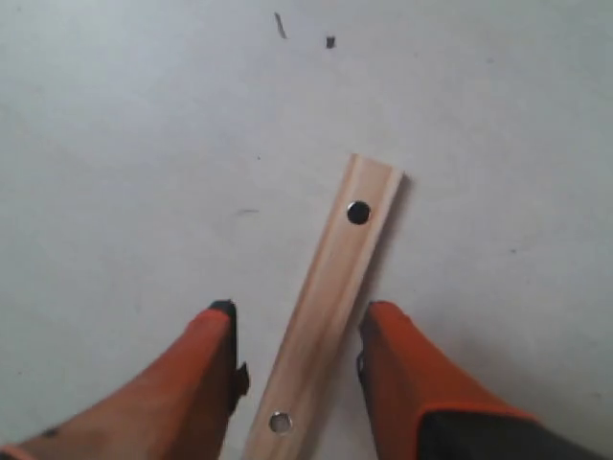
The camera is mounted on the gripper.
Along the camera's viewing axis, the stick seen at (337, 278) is 147 mm out.
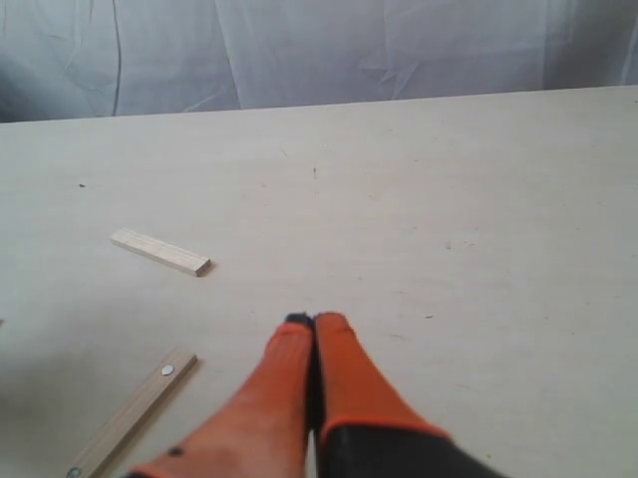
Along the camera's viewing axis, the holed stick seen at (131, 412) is 310 mm out.
